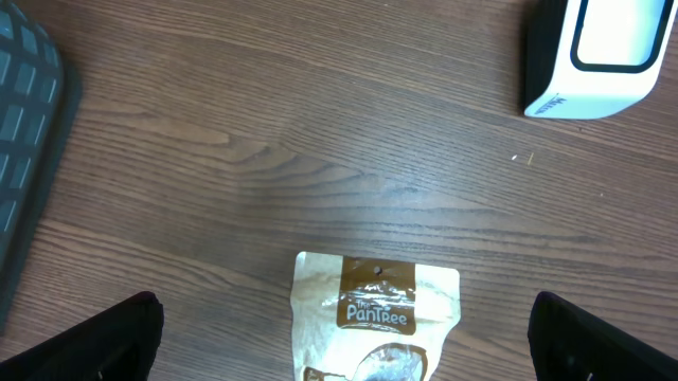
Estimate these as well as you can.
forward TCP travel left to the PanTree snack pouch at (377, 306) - 0.164 m
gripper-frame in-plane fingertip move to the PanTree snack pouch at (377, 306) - 0.034 m right / 0.159 m down
